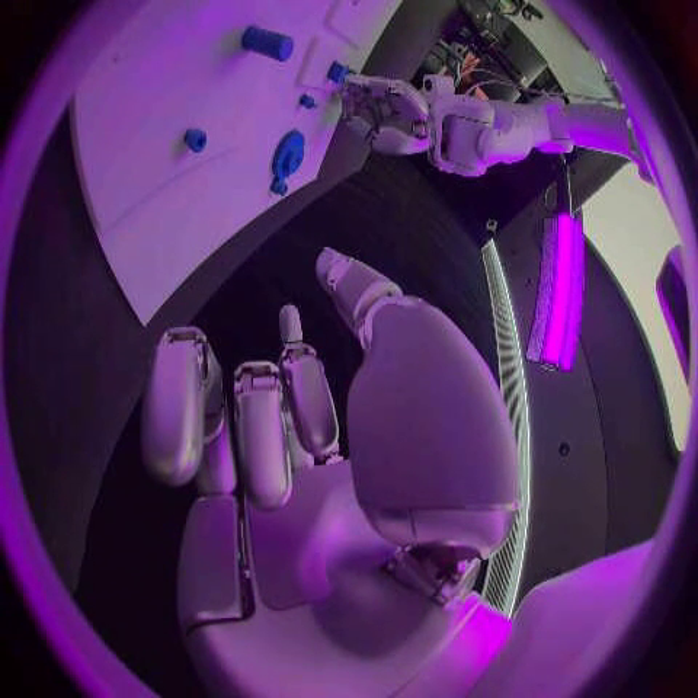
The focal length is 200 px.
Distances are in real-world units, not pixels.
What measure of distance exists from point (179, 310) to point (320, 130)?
0.318 m

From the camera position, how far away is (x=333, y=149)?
1.161 feet

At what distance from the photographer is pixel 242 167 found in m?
0.168

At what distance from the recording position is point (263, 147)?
176 mm

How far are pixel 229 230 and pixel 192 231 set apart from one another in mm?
71

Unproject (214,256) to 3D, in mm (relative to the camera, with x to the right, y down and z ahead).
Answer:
(-183, -105, 231)

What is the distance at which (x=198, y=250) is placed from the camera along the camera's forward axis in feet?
0.602

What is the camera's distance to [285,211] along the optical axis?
362 mm

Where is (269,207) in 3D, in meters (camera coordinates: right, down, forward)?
(-0.127, -0.194, 0.287)

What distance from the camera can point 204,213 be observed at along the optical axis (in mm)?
158

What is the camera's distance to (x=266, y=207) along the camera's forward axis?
10.87 inches

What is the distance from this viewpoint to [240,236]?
0.868 ft

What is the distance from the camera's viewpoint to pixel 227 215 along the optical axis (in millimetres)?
199

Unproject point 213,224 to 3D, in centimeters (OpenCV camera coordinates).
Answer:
(-15.5, -11.8, 18.3)

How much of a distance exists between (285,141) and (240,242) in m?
0.144
